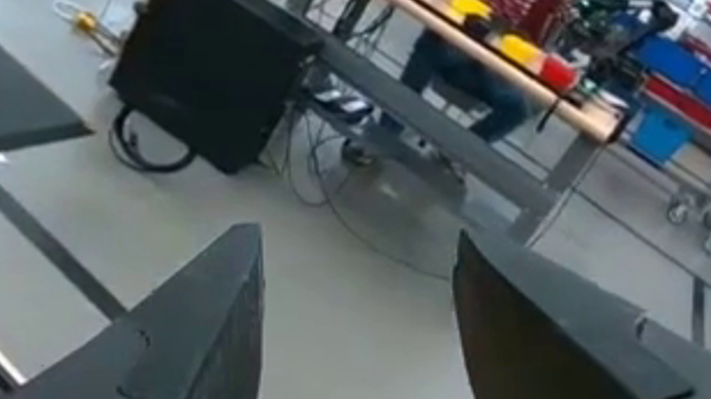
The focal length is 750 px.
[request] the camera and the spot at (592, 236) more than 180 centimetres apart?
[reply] Yes
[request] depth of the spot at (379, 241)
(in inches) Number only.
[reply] 111.7
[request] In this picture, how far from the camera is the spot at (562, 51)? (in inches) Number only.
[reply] 104.1
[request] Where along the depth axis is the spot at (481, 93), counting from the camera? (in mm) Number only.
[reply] 2994
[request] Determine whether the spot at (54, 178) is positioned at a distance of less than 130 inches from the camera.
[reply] Yes
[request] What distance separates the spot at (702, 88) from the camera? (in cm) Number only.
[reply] 453.8
